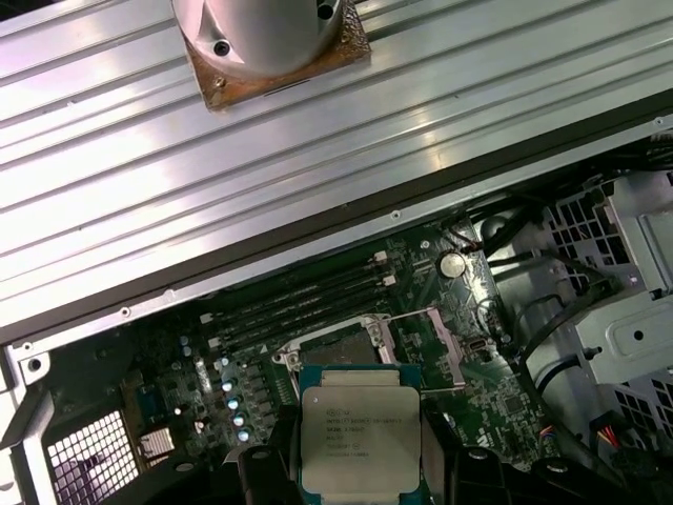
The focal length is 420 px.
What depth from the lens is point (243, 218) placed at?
37.4 cm

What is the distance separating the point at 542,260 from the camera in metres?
0.359

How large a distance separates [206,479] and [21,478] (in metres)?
0.179

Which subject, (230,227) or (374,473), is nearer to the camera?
(374,473)

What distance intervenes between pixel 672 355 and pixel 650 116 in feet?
0.503

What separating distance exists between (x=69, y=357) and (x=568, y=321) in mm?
301

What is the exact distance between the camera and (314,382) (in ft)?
0.493

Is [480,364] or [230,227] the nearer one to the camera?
[480,364]

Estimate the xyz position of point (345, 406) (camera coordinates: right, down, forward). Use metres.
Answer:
(0.003, 0.053, 0.149)

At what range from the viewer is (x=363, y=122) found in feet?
1.246

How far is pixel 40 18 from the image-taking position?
38.9 centimetres

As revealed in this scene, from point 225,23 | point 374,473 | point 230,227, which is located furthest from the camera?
point 230,227

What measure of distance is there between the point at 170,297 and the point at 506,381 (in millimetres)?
272

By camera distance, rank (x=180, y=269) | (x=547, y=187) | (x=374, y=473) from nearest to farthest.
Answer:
1. (x=374, y=473)
2. (x=180, y=269)
3. (x=547, y=187)

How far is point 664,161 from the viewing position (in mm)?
250

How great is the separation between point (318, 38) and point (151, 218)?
0.216 m

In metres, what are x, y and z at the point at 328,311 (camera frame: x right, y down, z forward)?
(-0.007, 0.045, 0.343)

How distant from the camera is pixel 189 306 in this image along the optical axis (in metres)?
0.346

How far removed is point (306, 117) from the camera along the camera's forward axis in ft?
1.251

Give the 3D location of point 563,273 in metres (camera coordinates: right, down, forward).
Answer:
(0.193, 0.013, 0.352)

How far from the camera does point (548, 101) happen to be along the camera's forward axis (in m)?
0.376

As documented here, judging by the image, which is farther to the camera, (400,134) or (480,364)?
(400,134)

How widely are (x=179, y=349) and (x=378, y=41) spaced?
328mm
